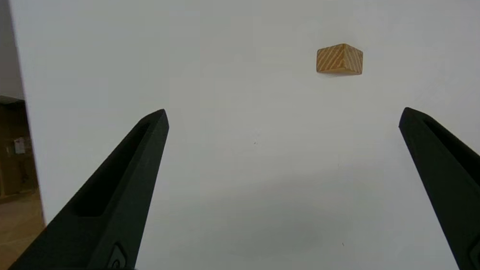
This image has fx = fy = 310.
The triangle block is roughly 3.1 cm across.
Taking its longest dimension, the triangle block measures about 5.0 cm.
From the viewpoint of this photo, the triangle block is 31.3 cm away.
